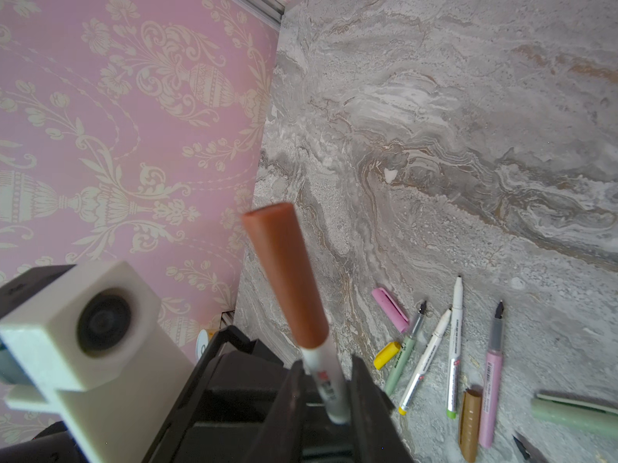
Can you tell me the distance from the gripper's fingers to the brown cap at (x=270, y=224)? Answer in centimeters.
Answer:
6.5 centimeters
How far in the gripper's pointing direction does the pink cap at (x=384, y=299) lie beyond the fingertips? Answer in centimeters.
Answer:
18.5 centimeters
How far off are the gripper fingertips from the pink pen at (x=494, y=357)? Answer in centimeters.
Answer:
21.2 centimeters
Exercise: find the lateral displacement from the fingertips to the pink cap at (x=384, y=299). Answer in centimeters.
Answer:
right: 7.4 centimeters
